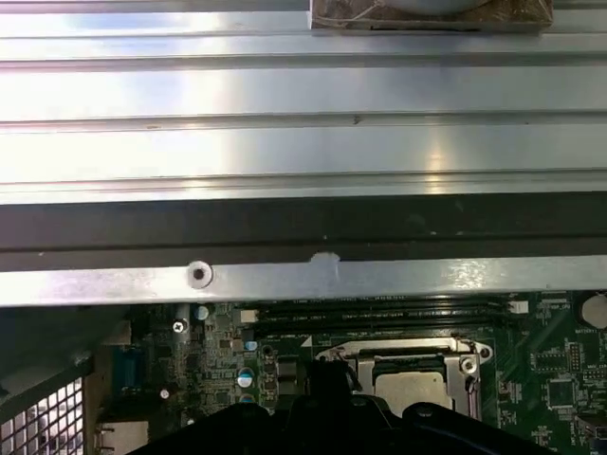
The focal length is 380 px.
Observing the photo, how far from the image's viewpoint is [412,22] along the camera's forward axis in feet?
0.80

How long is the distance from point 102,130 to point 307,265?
0.749 ft

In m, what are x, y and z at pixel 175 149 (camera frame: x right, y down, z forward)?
(-0.082, -0.054, 0.244)

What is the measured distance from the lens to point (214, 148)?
24.6 centimetres

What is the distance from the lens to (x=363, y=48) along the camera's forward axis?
25.0 cm

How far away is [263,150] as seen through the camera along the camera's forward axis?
24.7 cm

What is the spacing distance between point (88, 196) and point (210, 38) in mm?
130

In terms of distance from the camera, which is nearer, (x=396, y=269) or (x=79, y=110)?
(x=396, y=269)

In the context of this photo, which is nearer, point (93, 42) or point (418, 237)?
point (418, 237)

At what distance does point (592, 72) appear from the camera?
0.835 feet

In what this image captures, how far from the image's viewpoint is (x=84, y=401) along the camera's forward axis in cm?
17.6

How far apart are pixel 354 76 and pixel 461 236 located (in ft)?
0.69

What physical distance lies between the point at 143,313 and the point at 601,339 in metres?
0.27

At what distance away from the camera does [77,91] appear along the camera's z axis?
0.792ft

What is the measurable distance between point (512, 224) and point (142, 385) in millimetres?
210

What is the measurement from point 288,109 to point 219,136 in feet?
0.16

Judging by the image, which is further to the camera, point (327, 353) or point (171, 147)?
point (171, 147)

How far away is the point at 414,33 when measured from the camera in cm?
25.1

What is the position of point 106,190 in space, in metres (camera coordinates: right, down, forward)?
(-0.126, -0.027, 0.242)

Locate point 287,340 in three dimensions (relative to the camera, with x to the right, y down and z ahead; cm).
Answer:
(-0.8, 6.2, 21.5)

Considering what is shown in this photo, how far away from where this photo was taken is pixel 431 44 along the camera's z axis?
25.1 centimetres

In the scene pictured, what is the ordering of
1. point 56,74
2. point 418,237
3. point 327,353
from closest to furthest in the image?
1. point 418,237
2. point 327,353
3. point 56,74

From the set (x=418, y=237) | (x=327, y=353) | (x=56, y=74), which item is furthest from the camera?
(x=56, y=74)
